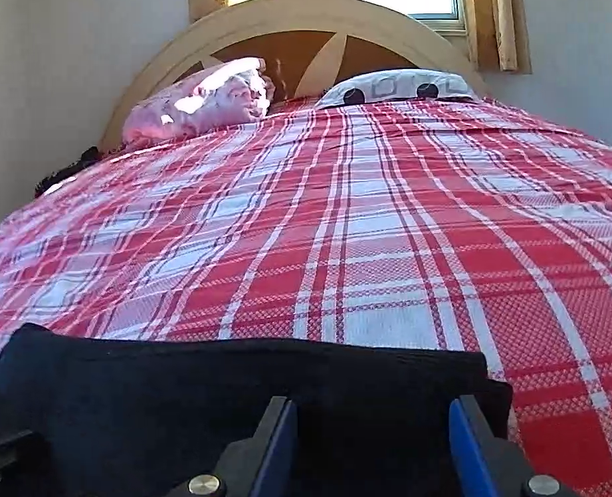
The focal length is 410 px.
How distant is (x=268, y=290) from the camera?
0.237m

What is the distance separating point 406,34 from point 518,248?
69.34 inches

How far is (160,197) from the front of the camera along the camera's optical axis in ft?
2.025

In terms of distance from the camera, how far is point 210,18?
1684 mm

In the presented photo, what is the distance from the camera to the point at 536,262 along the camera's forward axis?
20.7 cm

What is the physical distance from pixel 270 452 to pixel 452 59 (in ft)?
6.390

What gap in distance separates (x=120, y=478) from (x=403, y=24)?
1.939m

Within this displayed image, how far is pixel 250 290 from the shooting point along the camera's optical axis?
243mm

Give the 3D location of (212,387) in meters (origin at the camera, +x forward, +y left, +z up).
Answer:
(0.149, 0.037, -0.052)

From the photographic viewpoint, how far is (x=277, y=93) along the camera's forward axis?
182.1 centimetres

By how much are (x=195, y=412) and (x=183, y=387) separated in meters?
0.011

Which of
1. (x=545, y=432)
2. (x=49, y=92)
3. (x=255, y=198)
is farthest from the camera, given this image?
(x=49, y=92)

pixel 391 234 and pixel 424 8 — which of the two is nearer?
pixel 391 234

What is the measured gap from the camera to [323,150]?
0.746 metres

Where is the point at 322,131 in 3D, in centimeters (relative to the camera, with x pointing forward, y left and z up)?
(94.9, -3.4, 27.8)

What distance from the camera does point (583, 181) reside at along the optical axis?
0.417 m

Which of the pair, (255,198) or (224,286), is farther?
(255,198)

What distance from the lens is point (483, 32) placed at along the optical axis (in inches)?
62.83

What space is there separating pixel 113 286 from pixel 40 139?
2.212m

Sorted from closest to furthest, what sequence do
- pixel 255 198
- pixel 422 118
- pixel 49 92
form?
1. pixel 255 198
2. pixel 422 118
3. pixel 49 92

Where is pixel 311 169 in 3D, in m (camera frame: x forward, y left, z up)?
(0.608, -0.007, 0.119)

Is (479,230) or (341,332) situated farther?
(479,230)

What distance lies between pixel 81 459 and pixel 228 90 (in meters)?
1.391
